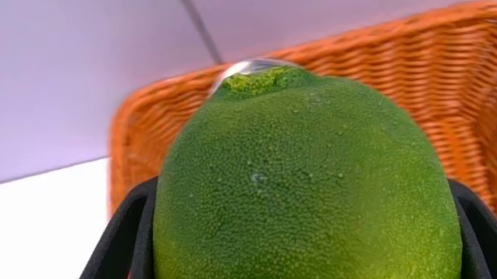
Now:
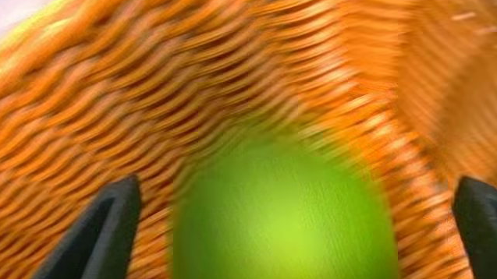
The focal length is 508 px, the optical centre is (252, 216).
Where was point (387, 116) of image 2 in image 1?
[468, 128]
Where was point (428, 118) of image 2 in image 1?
[488, 132]
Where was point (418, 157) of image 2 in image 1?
[477, 150]
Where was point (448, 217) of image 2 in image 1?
[482, 181]
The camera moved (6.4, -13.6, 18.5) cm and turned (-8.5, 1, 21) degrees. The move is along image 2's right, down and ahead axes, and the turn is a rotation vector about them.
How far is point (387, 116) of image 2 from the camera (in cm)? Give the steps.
Match in image 1: (468, 128)
Lens distortion: small
Corrected for the turn = (468, 128) rotated by (8.5, -1, -21) degrees = (406, -24)
Parallax in y = -24 − 116 = -140 px
Pixels from centre = -24 − 216 = -240 px
Depth = (focal length × move down − pixels from centre × move ahead) / parallax = (508 × (-13.6) − (-240) × 18.5) / (-140) = (-6908.8 − (-4440)) / (-140) = -2468.8 / (-140) = 17.6 cm
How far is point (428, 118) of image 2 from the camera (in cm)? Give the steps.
Match in image 1: (488, 132)
Lens distortion: small
Corrected for the turn = (488, 132) rotated by (8.5, -1, -21) degrees = (427, -28)
Parallax in y = -28 − 118 = -146 px
Pixels from centre = -28 − 216 = -244 px
Depth = (focal length × move down − pixels from centre × move ahead) / parallax = (508 × (-13.6) − (-244) × 18.5) / (-146) = (-6908.8 − (-4514)) / (-146) = -2394.8 / (-146) = 16.4 cm
